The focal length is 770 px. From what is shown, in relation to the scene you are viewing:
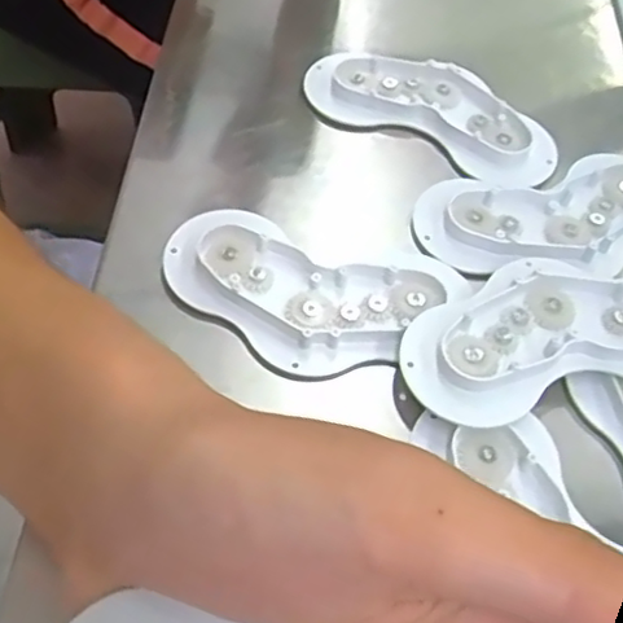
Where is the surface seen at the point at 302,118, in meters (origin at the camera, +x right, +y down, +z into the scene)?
(-0.005, -0.112, 0.444)

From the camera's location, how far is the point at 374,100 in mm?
439

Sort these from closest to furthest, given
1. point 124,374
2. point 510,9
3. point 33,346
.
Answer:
point 124,374 → point 33,346 → point 510,9

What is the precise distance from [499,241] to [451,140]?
75mm

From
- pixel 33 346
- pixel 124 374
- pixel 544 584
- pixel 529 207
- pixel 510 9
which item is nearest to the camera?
pixel 544 584

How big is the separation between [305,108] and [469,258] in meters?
0.137

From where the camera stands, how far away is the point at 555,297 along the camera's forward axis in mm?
357

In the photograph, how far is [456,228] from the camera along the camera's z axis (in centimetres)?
39.3

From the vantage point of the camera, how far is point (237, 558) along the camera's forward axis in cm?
13.0

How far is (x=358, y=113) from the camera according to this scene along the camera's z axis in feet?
1.441

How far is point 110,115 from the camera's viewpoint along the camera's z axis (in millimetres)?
1314

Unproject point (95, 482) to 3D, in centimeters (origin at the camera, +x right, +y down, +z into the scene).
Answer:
(-4.4, 3.5, 15.9)

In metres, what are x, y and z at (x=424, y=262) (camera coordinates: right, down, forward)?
(0.057, -0.025, 0.387)

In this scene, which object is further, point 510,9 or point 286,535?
point 510,9

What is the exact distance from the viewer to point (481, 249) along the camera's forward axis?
0.389 metres

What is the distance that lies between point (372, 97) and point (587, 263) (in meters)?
0.152

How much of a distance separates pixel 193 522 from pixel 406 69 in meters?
0.378

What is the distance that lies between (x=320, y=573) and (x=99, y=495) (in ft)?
0.176

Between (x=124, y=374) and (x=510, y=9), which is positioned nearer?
(x=124, y=374)

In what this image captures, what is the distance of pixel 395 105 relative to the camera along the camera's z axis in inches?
17.31

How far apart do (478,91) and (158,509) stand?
37.0 centimetres

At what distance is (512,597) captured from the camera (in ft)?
0.423
